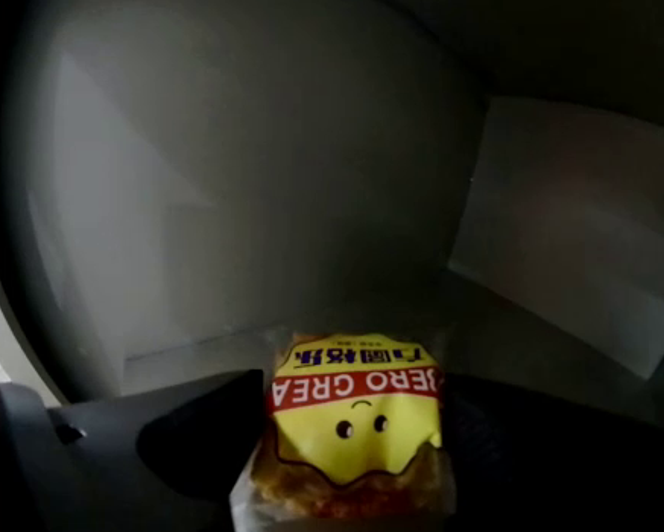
Work out how far the snack packet at x=356, y=406 is from the camera's viewpoint.
a: 3 centimeters
b: 4 centimeters
c: 7 centimeters
d: 2 centimeters
Answer: c
Which is the far one, the point at x=531, y=247 or the point at x=275, y=174?
a: the point at x=531, y=247
b: the point at x=275, y=174
Answer: a
Which one is closer up, the point at x=515, y=183 or the point at x=312, y=93?
a: the point at x=312, y=93
b: the point at x=515, y=183
Answer: a
